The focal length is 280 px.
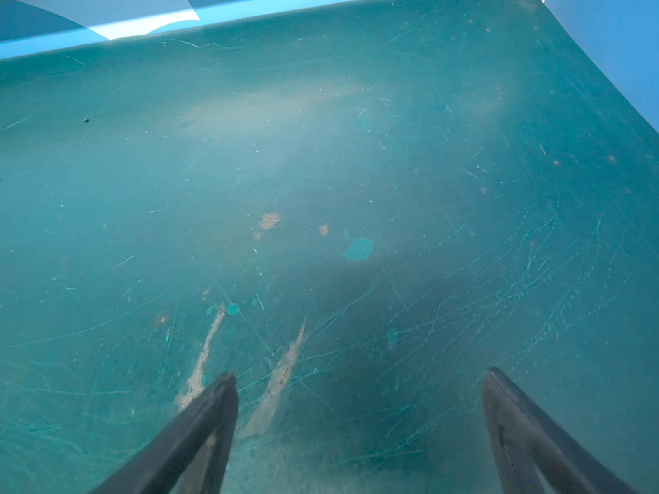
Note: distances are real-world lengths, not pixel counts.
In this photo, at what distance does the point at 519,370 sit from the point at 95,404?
228 millimetres

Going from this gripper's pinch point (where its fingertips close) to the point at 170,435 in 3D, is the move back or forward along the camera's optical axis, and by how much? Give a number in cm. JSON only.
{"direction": "back", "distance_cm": 1.9}

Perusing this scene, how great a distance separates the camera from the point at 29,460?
164 mm

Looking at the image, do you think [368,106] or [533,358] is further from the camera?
[368,106]

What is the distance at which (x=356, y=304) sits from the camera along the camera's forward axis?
0.168 m

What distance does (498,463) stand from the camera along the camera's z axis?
0.080 m

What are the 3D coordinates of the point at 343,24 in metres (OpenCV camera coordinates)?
(0.016, -0.235, 0.296)

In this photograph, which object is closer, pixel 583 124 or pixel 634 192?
pixel 634 192

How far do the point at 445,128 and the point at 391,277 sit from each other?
128 millimetres

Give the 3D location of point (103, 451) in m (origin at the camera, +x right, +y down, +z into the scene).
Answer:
(-0.113, 0.096, 0.160)

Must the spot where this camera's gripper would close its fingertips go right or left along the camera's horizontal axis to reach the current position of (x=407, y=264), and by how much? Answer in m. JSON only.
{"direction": "right", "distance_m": 0.042}

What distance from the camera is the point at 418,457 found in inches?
5.30

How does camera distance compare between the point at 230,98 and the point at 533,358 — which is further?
the point at 230,98

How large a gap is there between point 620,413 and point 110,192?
351 mm

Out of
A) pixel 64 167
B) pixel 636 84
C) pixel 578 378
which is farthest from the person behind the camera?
pixel 64 167

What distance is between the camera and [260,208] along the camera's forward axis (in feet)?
0.679

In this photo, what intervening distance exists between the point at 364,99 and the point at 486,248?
0.160 m

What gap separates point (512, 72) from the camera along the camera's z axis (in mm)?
228

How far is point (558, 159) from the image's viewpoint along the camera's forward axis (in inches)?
7.29

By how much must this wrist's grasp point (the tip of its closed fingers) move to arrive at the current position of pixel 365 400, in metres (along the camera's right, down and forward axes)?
(0.011, 0.030, 0.050)

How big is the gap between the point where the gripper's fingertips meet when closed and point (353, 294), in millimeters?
75

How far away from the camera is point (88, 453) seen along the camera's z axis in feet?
0.527

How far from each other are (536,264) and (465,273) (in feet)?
0.141

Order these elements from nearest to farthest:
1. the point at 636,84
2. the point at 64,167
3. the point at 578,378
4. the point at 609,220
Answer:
the point at 578,378 → the point at 609,220 → the point at 636,84 → the point at 64,167

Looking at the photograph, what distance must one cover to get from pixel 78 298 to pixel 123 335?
4.5 centimetres

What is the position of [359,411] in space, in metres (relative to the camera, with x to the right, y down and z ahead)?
(0.016, 0.078, 0.146)

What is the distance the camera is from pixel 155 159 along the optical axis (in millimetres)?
245
